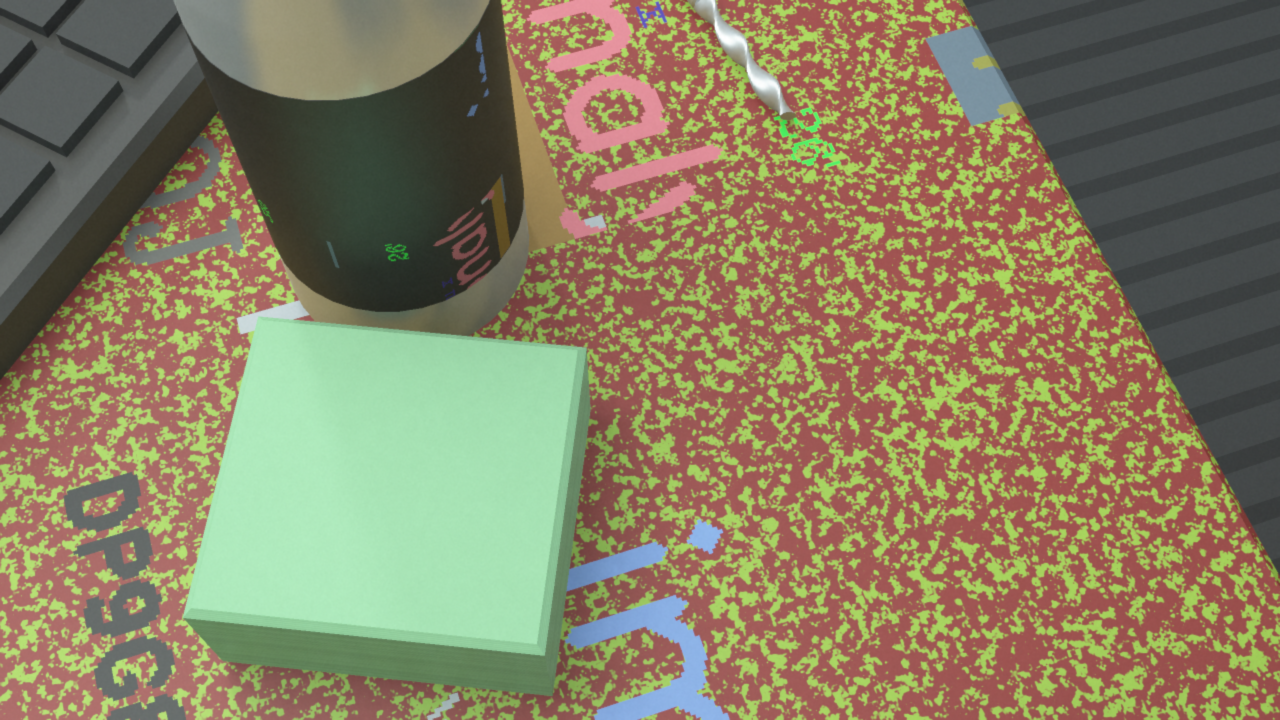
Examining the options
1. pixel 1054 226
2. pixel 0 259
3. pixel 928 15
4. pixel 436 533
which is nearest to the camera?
pixel 436 533

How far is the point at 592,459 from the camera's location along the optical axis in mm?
247

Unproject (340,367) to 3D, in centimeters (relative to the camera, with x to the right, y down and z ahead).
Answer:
(-4.5, 0.1, 22.6)

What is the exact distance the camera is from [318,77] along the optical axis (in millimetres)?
187

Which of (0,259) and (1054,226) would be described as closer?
(0,259)

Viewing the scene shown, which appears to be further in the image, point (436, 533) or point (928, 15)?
point (928, 15)

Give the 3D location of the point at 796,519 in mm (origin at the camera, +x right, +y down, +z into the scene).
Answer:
(25, 26, 242)

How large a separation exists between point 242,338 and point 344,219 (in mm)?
50

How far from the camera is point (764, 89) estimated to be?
27.7 centimetres

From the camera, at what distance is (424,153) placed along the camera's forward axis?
0.679 ft

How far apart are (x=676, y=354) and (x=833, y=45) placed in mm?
73

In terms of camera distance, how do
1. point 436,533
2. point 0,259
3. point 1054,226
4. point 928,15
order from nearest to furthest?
point 436,533 → point 0,259 → point 1054,226 → point 928,15

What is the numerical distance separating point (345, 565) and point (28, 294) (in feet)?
0.262

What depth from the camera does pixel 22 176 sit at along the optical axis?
0.823ft

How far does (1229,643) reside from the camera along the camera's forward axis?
0.764 feet

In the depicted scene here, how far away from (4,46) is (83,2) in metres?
0.017

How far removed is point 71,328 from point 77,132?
0.034 m

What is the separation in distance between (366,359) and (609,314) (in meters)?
0.049

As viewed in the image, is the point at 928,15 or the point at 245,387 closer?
the point at 245,387

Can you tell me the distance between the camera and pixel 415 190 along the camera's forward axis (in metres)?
0.213

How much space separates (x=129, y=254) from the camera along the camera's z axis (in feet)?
0.865

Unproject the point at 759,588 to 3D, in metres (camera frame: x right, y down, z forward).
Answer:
(0.019, 0.036, 0.237)

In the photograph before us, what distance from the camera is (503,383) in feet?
0.737
